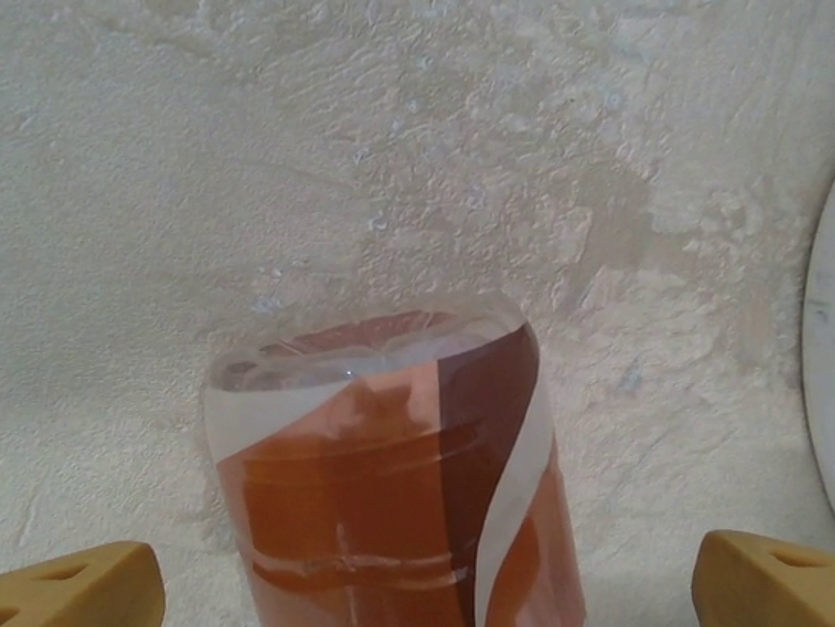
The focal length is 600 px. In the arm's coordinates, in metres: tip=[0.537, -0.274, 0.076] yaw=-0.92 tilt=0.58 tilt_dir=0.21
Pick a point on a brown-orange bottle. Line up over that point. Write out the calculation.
Brown-orange bottle: at (393, 517)
Spot straight below the gripper: (422, 562)
Offset right in the picture: about -0.009 m
Offset up in the picture: about 0.010 m
Picture right, in the arm's axes = (cos(yaw), sin(yaw)) = (cos(-0.92), sin(-0.92)) = (0.606, -0.796)
Picture up, in the arm's axes = (-sin(yaw), cos(yaw)) = (0.796, 0.606)
Move = offset right * picture right + offset up * picture up = -0.009 * (0.606, -0.796) + 0.010 * (0.796, 0.606) = (0.003, 0.013) m
Target = tip + move = (0.537, -0.274) + (0.003, 0.013) = (0.540, -0.261) m
Distance to move = sqrt(0.003^2 + 0.013^2) = 0.013 m
Lined up already (within 0.02 m)? 0.013 < 0.02, so yes
